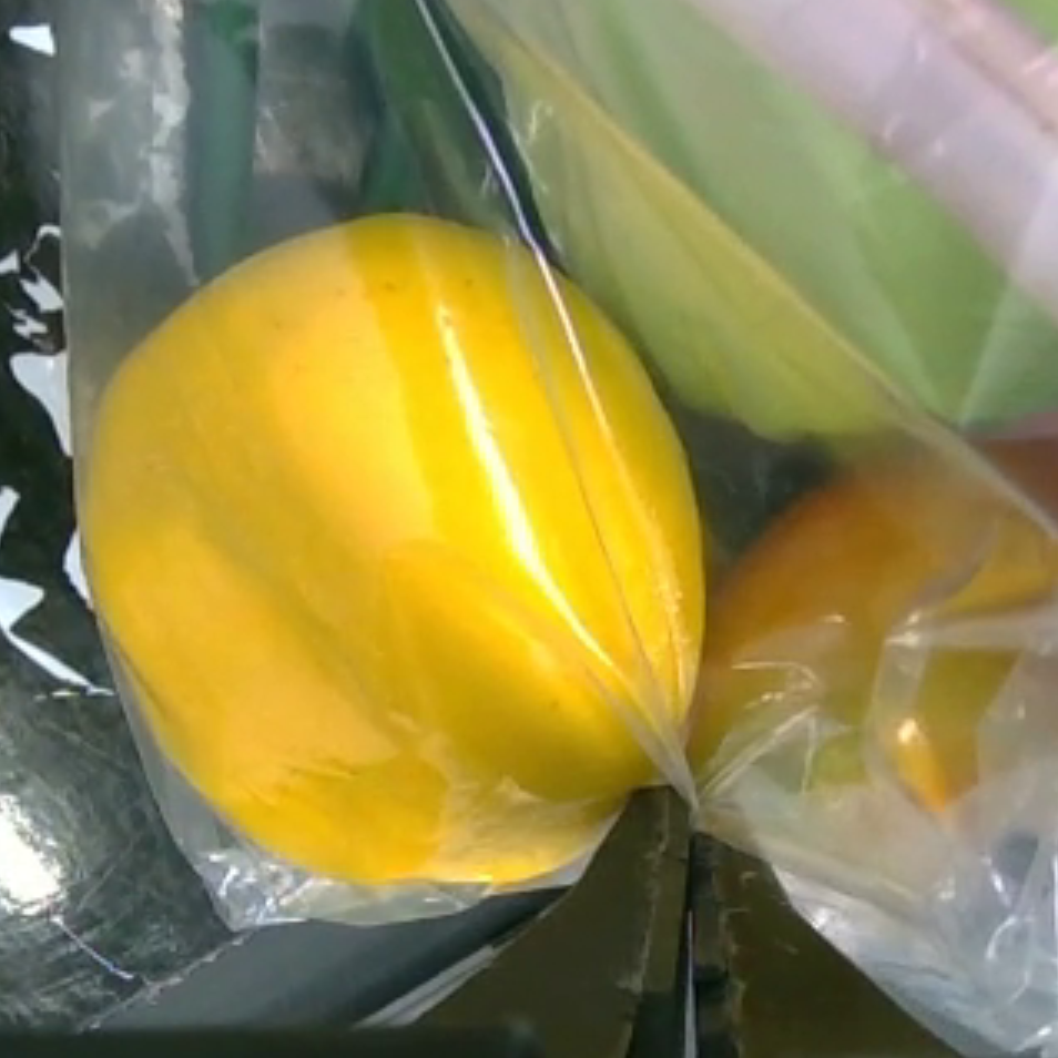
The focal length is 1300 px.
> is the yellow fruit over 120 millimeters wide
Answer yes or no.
no
